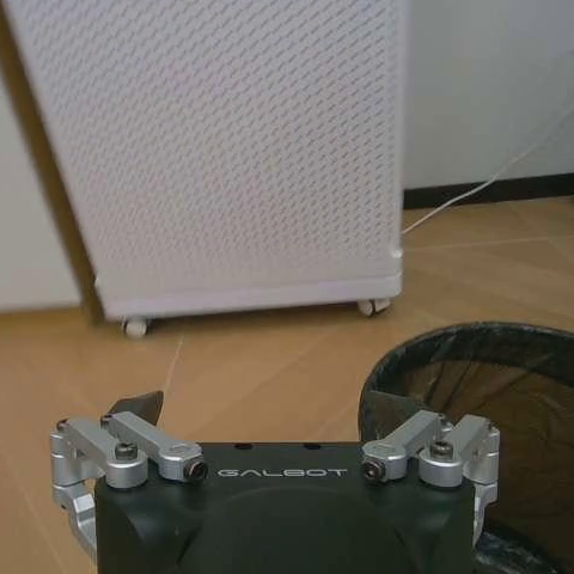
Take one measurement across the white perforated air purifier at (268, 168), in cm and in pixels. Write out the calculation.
Actual span ≈ 53.8 cm
Endpoints: (60, 168), (401, 168)
Span in the image = 401 − 60 = 341 px
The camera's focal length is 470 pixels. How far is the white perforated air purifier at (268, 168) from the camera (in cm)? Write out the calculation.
Distance = focal length × actual span / span in the image = 470 × 53.8 / 341 = 74.2 cm
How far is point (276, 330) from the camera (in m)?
0.895
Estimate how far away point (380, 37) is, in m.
0.626
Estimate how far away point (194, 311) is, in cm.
87.7
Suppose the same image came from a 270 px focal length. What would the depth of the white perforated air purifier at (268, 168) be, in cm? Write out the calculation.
Distance = focal length × actual span / span in the image = 270 × 53.8 / 341 = 42.6 cm
